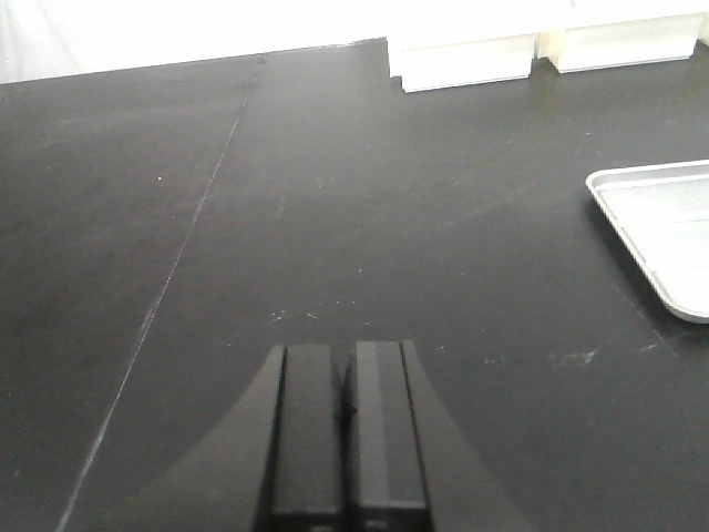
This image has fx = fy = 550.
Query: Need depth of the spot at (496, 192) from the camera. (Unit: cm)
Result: 40.4 cm.
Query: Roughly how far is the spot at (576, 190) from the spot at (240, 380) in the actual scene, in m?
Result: 0.267 m.
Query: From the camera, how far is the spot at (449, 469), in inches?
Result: 3.0 in.
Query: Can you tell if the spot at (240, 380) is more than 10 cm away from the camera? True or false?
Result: True.
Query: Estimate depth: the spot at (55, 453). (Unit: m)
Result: 0.272 m.
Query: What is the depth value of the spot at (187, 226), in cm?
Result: 42.4 cm.
